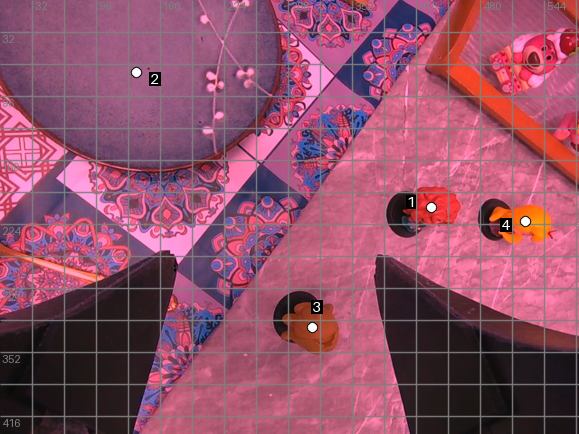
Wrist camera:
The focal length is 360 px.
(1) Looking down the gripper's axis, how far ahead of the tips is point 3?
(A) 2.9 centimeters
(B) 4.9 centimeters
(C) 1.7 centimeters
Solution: (A) 2.9 centimeters
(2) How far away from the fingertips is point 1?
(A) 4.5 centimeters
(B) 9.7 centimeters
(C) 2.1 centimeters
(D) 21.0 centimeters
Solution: (D) 21.0 centimeters
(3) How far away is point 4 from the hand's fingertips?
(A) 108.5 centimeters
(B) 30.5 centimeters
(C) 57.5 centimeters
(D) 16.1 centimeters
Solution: (B) 30.5 centimeters
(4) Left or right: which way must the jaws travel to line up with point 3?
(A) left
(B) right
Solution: (B) right
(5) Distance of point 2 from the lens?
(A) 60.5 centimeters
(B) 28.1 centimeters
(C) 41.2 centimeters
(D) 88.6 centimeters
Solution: (B) 28.1 centimeters
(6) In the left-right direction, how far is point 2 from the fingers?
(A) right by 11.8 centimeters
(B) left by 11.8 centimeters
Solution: (B) left by 11.8 centimeters
